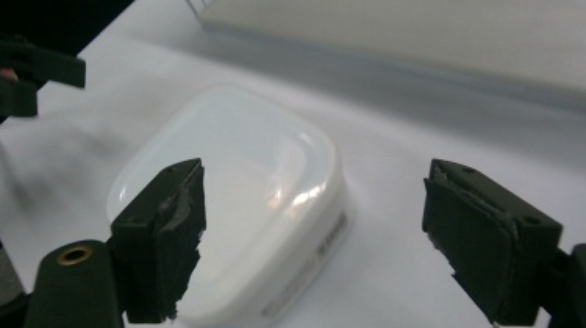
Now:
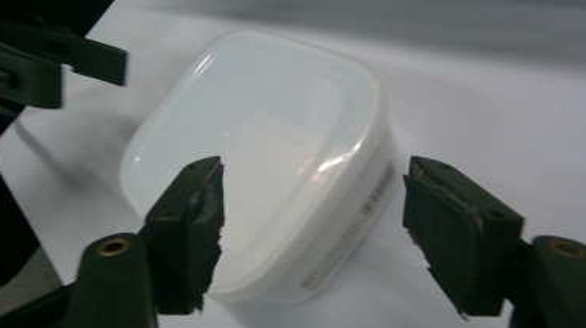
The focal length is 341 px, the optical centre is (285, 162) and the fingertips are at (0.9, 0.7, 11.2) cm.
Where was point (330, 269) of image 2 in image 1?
[286, 301]
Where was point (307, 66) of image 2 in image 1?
[280, 125]
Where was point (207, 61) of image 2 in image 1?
[196, 109]
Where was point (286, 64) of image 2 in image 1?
[264, 121]
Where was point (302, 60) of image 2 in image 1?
[277, 119]
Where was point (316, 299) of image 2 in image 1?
[273, 327]
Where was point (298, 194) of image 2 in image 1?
[269, 227]
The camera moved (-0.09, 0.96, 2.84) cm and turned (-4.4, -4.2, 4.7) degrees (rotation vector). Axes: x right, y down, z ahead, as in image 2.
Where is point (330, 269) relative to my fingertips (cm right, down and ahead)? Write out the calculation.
Match in image 1: (286, 301)
Lens distortion: small
Corrected for the turn = (286, 301) rotated by (4.4, 4.2, -4.7) degrees = (321, 270)
Shift in x = 321 − 330 = -9 px, too small to triangulate
Depth by eye ≈ 16.8 cm
Right of the camera = (x − centre x) × depth / focal length = (330 − 285) × 16.8 / 341 = 2.2 cm
Down from the camera = (y − centre y) × depth / focal length = (269 − 162) × 16.8 / 341 = 5.3 cm
From the fingertips = (right, down, depth) − fingertips = (2.2, 5.3, 16.8) − (0.9, 0.7, 11.2) = (1.3, 4.6, 5.6) cm
If I closed now, would that point be between the fingertips? no
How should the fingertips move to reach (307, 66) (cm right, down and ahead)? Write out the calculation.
Match in image 1: (280, 125)
Lens distortion: small
Corrected for the turn = (280, 125) rotated by (4.4, 4.2, -4.7) degrees = (301, 98)
Shift in y = 98 − 66 = 32 px
Pixels from centre = 98 − 162 = -64 px
Depth = (focal length × move down − pixels from centre × move ahead) / shift = (341 × 0.96 − (-64) × 2.84) / 32 = (327.36 − (-181.76)) / 32 = 509.12 / 32 = 15.9 cm
Right of the camera = (x − centre x) × depth / focal length = (307 − 285) × 15.9 / 341 = 1.0 cm
Down from the camera = (y − centre y) × depth / focal length = (66 − 162) × 15.9 / 341 = -4.5 cm
From the fingertips = (right, down, depth) − fingertips = (1.0, -4.5, 15.9) − (0.9, 0.7, 11.2) = (0.1, -5.2, 4.7) cm
If I closed now, would that point be between the fingertips? no
